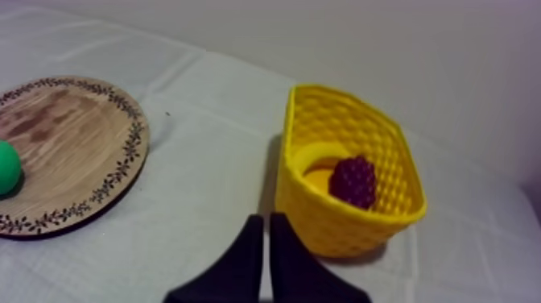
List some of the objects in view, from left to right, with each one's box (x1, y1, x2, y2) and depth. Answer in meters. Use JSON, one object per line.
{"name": "round wooden plate", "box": [0, 77, 149, 237], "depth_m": 0.347}
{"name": "yellow basket", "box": [275, 85, 427, 257], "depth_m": 0.461}
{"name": "purple grape bunch", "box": [329, 156, 376, 210], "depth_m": 0.398}

